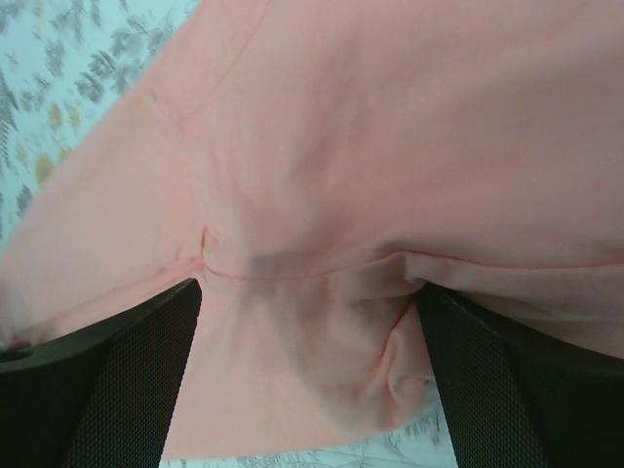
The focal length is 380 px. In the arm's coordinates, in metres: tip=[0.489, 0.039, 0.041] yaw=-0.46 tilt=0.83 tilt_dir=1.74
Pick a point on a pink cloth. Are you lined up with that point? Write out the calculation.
Pink cloth: pixel (315, 158)
Going straight down, the gripper lands at: (321, 280)
Offset right in the picture ≈ -0.006 m
Offset up in the picture ≈ 0.050 m
Picture right, in the arm's axes = (cos(yaw), sin(yaw)) = (cos(-0.46), sin(-0.46)) = (0.896, -0.444)
Picture up, in the arm's axes = (-sin(yaw), cos(yaw)) = (0.444, 0.896)
Move = offset right × picture right + offset up × picture up = -0.006 × (0.896, -0.444) + 0.050 × (0.444, 0.896) = (0.017, 0.047) m
New position = tip + move = (0.489, 0.039) + (0.017, 0.047) = (0.506, 0.086) m
Distance to move = √(0.017² + 0.047²) = 0.050 m
Lined up (within 0.02 m)? 0.050 ≥ 0.02, so no
